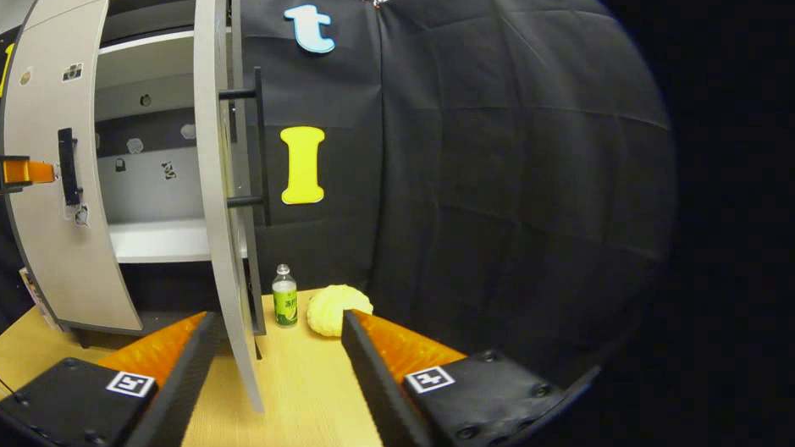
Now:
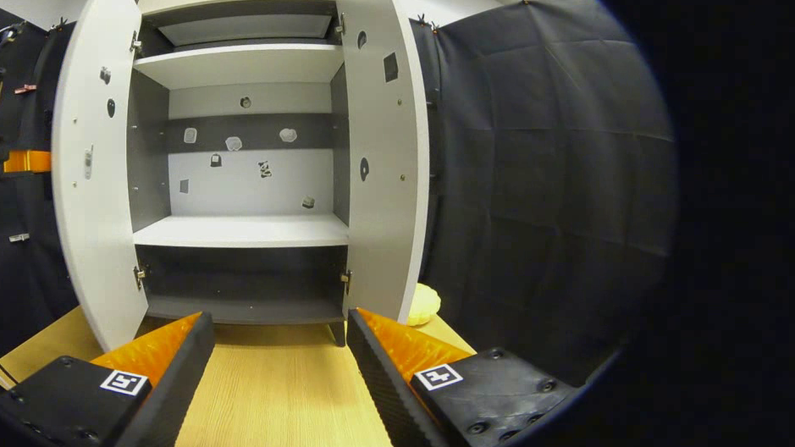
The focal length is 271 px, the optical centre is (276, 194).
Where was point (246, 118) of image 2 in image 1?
[147, 117]
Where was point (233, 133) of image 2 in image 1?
[134, 134]
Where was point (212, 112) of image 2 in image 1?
[112, 114]
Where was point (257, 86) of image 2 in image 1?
[155, 82]
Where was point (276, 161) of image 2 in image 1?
[179, 160]
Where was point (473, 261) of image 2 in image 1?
[423, 254]
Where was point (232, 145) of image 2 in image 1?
[133, 147]
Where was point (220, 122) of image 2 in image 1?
[121, 124]
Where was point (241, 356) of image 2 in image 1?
hidden
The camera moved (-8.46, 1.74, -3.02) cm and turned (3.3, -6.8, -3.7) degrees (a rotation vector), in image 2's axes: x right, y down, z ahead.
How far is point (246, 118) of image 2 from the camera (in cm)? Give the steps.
Same point in image 1: (147, 117)
Lens distortion: too large to triangulate
Depth ~ 37.2 cm
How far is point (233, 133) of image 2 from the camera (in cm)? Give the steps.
Same point in image 1: (134, 134)
Lens distortion: too large to triangulate
Depth ~ 37.4 cm
